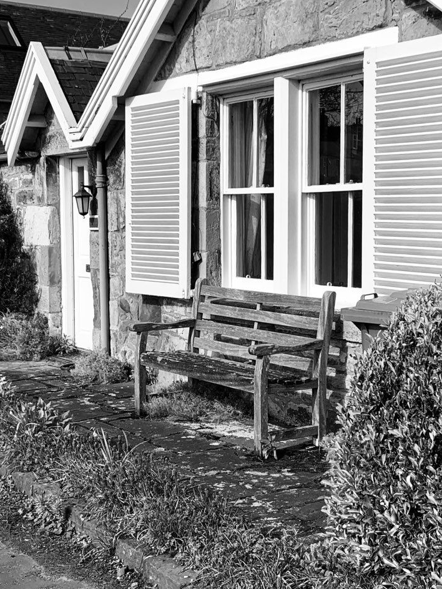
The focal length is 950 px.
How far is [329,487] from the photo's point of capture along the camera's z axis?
403 centimetres

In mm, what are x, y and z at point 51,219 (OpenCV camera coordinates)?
(-2106, -940, 11950)

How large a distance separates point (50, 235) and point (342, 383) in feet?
19.3

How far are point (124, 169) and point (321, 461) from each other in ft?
15.4

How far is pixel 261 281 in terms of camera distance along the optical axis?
816cm

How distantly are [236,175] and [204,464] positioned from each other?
3.14 metres

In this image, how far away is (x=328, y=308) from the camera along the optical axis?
6622 millimetres

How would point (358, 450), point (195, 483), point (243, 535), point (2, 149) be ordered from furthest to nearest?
1. point (2, 149)
2. point (195, 483)
3. point (243, 535)
4. point (358, 450)

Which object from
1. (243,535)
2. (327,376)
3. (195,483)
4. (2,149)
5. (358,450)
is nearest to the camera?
(358,450)

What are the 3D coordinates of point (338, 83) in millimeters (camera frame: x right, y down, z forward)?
(916, -1649, 7417)

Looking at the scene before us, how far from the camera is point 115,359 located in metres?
10.1

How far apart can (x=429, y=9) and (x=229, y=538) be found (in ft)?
12.3

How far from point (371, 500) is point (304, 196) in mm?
4220

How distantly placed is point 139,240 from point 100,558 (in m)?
4.76

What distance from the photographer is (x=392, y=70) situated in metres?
6.39

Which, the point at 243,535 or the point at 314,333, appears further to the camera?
the point at 314,333

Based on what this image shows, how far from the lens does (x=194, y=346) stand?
26.9 ft

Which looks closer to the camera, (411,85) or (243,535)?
(243,535)

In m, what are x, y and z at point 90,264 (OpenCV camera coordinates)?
(-1.50, -0.35, 11.05)

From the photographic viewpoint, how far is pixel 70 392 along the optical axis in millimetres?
8942

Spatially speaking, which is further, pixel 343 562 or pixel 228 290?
pixel 228 290

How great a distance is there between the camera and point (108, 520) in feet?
16.9

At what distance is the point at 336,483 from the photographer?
399cm
